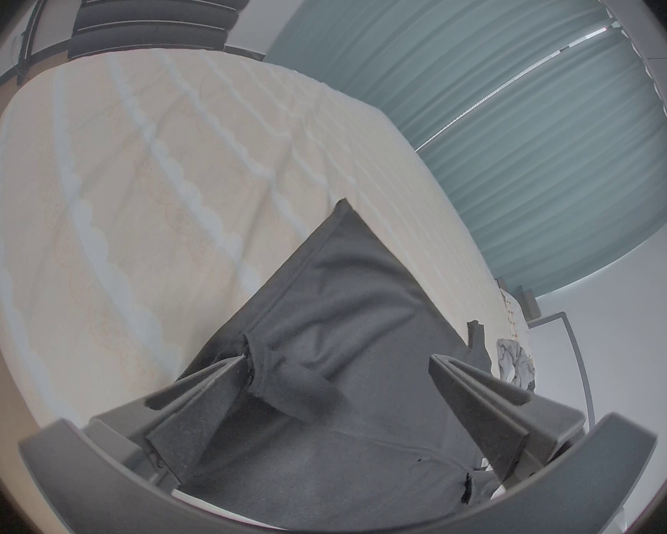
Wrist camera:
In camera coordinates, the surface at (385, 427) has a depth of 15.3 cm.
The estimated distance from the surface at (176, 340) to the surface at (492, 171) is 169.7 cm.
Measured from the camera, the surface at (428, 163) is 125.4 cm away.
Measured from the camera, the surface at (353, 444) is 12.8 cm away.
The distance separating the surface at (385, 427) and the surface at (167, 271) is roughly 21.8 cm.
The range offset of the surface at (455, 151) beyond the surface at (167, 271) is 101.9 cm.
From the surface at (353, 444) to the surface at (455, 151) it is 160.1 cm.
